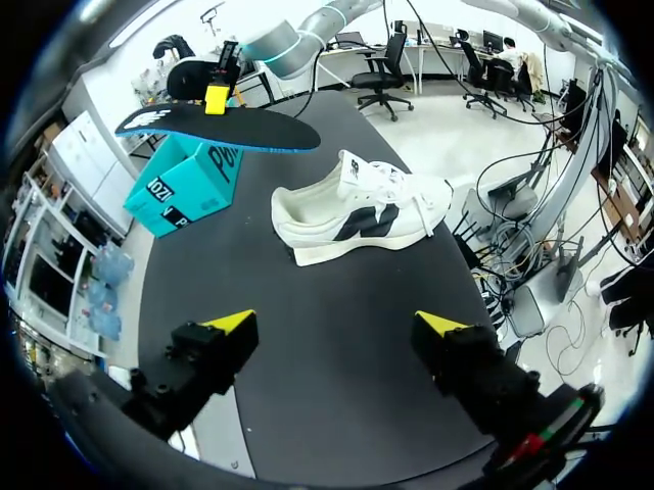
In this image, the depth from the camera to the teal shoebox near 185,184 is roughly 14.7 in.
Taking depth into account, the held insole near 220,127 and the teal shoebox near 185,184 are 11.5 in apart.
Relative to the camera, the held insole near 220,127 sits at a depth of 6.6 in.
